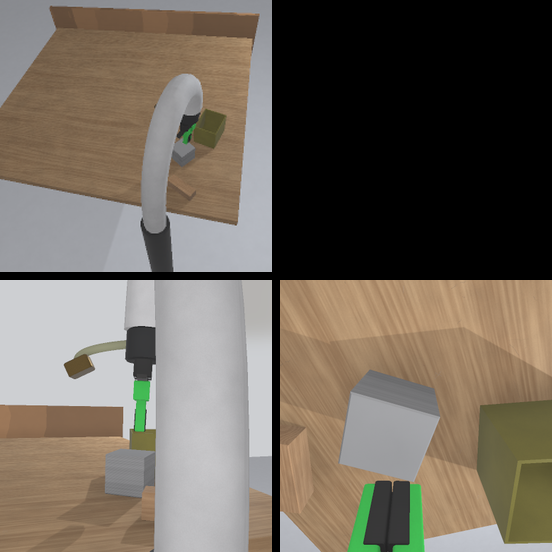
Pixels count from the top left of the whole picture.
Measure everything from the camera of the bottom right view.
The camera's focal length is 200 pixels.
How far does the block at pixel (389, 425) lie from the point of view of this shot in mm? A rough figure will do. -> 139
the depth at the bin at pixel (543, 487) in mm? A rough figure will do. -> 202
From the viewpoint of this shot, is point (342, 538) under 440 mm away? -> yes
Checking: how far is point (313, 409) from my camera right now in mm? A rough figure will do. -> 201
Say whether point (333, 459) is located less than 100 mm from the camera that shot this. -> no
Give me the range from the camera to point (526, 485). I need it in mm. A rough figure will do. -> 205
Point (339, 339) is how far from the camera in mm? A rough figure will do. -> 172
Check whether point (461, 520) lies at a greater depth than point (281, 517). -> no
